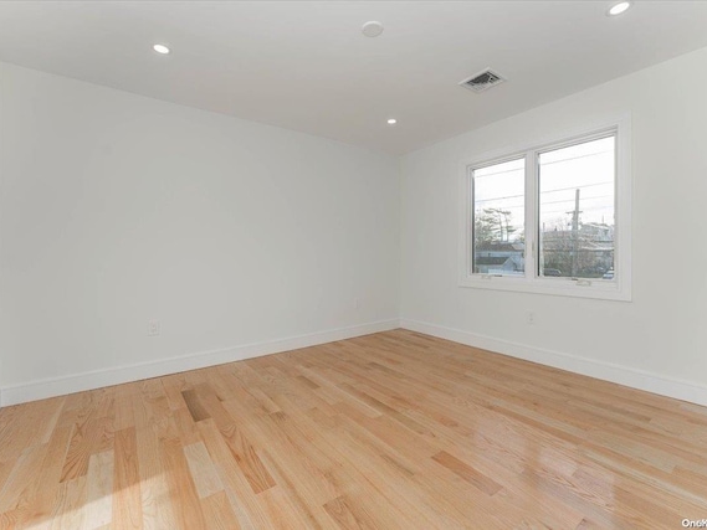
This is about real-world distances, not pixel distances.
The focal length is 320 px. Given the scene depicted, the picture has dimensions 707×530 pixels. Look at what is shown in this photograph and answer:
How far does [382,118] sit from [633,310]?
2836 mm

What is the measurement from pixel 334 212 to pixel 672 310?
3.26 meters

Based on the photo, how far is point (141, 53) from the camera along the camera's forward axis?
2282 mm

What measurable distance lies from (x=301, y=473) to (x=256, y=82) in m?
2.80

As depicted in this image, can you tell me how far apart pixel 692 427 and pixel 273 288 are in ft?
11.3

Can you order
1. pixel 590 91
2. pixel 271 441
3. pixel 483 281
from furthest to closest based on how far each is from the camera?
pixel 483 281 > pixel 590 91 > pixel 271 441

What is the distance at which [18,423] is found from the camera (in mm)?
2084

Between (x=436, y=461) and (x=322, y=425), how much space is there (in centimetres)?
73

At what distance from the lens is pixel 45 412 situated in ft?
7.33

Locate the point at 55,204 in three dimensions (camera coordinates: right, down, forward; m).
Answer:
(-2.30, -0.47, 2.51)

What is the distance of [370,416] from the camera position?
84.7 inches

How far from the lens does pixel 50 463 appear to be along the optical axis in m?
1.68

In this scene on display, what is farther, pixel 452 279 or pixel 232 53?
pixel 452 279

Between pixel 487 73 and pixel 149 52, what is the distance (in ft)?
8.21

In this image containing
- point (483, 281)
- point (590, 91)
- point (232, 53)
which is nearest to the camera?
point (232, 53)

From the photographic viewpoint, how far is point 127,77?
257 centimetres

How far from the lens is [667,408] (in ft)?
7.25

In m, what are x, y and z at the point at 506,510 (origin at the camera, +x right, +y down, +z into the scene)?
(0.63, 1.02, 1.35)

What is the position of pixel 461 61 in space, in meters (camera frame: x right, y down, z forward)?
(0.80, -1.51, 2.40)

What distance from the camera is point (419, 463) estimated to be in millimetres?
1654

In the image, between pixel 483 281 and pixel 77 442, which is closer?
pixel 77 442

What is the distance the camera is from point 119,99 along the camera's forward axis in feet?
9.04

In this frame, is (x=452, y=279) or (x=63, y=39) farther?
(x=452, y=279)
